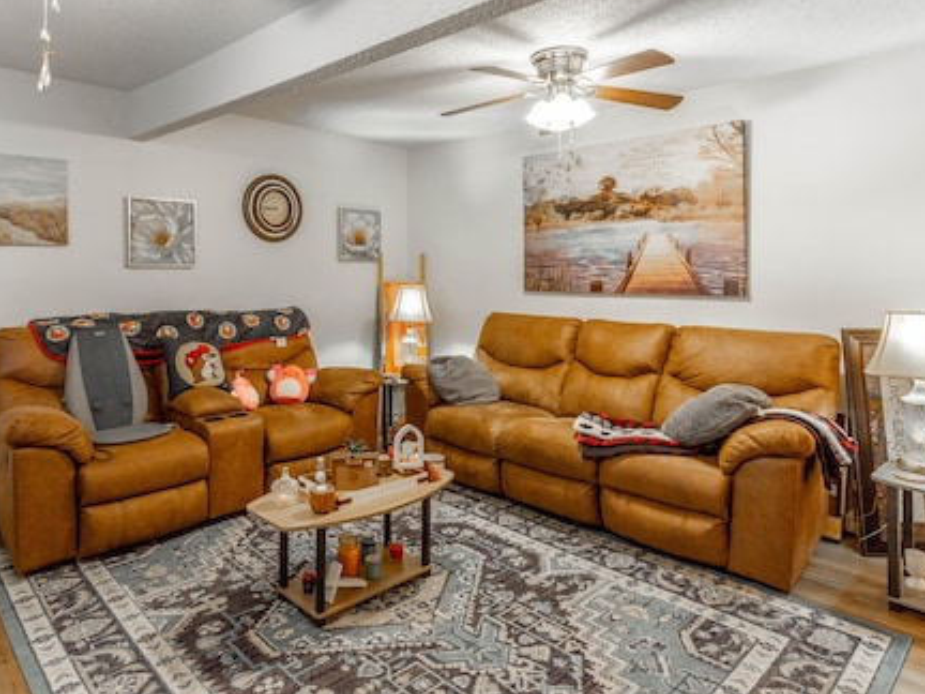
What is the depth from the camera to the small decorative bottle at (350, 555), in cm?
246.3
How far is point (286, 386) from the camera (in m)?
3.887
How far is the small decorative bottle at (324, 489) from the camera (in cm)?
230.5
